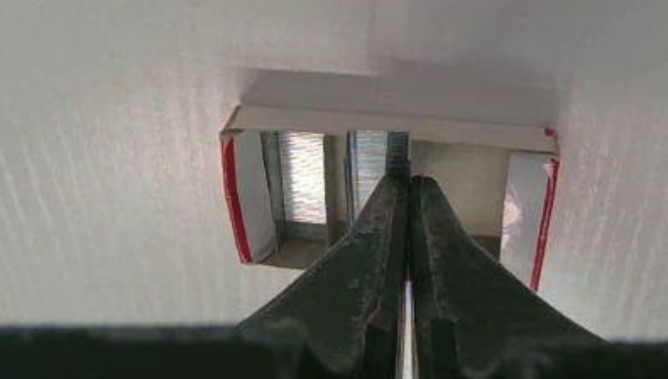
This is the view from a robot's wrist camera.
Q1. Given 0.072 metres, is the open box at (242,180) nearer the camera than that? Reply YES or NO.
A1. NO.

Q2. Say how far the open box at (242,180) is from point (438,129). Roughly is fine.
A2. 0.04 metres.

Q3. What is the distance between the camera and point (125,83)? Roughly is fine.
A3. 0.16 metres.

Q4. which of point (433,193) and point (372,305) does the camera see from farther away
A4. Point (433,193).

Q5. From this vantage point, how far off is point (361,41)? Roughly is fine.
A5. 0.14 metres.

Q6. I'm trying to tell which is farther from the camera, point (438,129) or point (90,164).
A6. Point (90,164).

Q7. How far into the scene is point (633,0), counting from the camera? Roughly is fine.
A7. 0.12 metres.

